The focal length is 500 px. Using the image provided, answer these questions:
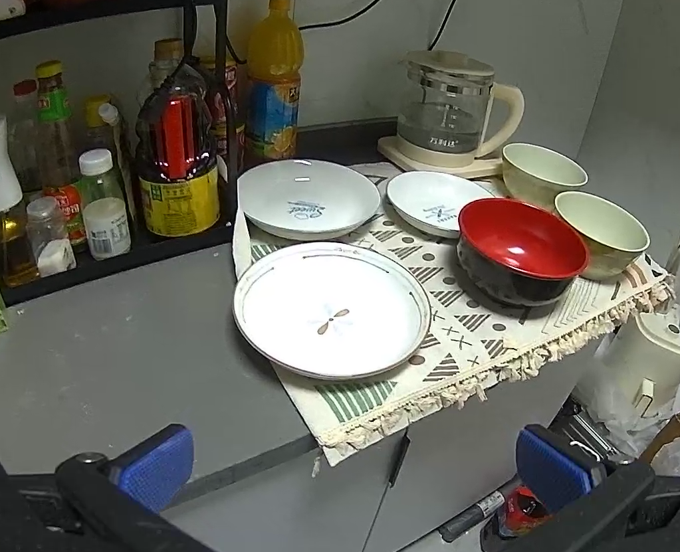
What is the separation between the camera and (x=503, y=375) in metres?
0.52

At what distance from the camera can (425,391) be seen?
468mm

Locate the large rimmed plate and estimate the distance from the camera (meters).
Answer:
(333, 308), 0.534 meters

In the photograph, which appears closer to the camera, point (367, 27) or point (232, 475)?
point (232, 475)

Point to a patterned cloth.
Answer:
(468,332)

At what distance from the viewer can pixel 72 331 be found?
1.579 feet

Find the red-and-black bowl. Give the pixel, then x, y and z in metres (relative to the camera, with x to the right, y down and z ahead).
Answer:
(522, 252), at (0.239, -0.033, 0.623)

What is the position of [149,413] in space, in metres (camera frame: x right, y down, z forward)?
(-0.174, 0.122, 0.416)

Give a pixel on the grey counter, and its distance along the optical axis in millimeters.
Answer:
(110, 371), 447 millimeters

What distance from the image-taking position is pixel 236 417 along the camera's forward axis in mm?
424

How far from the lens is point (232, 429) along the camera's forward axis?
1.360 ft

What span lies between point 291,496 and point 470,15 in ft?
2.94

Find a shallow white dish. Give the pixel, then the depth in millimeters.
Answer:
[308, 198], 719 millimeters

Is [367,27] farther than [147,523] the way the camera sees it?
Yes

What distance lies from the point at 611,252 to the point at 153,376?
0.57 meters

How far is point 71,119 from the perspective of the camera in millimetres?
498

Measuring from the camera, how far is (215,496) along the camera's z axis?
1.365 ft

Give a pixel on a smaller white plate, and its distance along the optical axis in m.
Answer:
(435, 202), 0.747 m

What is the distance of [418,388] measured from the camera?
46.6 cm

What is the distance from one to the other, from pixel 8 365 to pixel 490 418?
2.141 ft

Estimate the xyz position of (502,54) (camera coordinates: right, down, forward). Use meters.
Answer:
(0.350, -0.491, 0.972)

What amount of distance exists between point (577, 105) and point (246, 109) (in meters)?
0.98

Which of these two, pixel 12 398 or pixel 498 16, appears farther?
pixel 498 16
